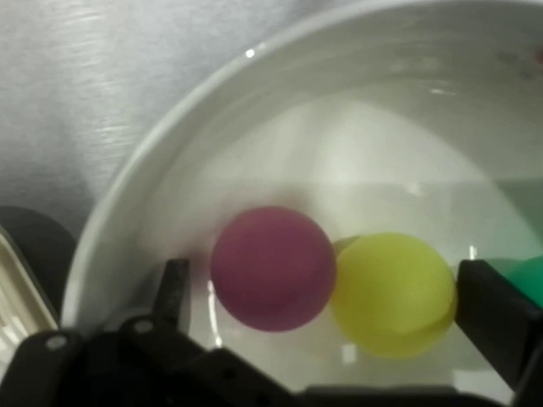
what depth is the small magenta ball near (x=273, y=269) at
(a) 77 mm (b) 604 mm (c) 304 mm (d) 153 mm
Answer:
d
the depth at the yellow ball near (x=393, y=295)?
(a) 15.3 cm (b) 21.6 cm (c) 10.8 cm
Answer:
a
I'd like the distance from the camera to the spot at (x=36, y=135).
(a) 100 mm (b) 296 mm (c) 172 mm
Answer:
c
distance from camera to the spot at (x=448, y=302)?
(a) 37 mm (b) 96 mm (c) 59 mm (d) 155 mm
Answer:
d
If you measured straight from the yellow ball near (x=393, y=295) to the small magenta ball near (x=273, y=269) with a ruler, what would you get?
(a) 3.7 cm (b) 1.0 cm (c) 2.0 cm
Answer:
a
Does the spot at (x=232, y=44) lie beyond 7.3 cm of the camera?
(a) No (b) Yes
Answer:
b
